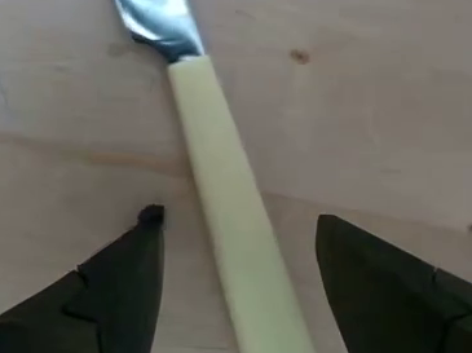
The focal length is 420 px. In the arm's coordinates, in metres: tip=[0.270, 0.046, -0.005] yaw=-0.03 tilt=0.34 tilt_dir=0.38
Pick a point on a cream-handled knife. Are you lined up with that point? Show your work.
Cream-handled knife: at (225, 199)
Where the gripper would land: (235, 229)
Error right in the image ≈ -0.004 m
Error up in the image ≈ 0.009 m
Image right, in the arm's axes = (cos(yaw), sin(yaw)) = (cos(-0.03), sin(-0.03)) = (1.000, -0.030)
Image up, in the arm's axes = (-sin(yaw), cos(yaw)) = (0.030, 1.000)
Move = error right * image right + error up * image up = -0.004 * (1.000, -0.030) + 0.009 * (0.030, 1.000) = (-0.004, 0.009) m
Goal = tip + move = (0.270, 0.046) + (-0.004, 0.009) = (0.266, 0.055) m
Length of the move = sqrt((-0.004)^2 + 0.009^2) = 0.010 m
Lined up (within 0.02 m)? 0.010 < 0.02, so yes
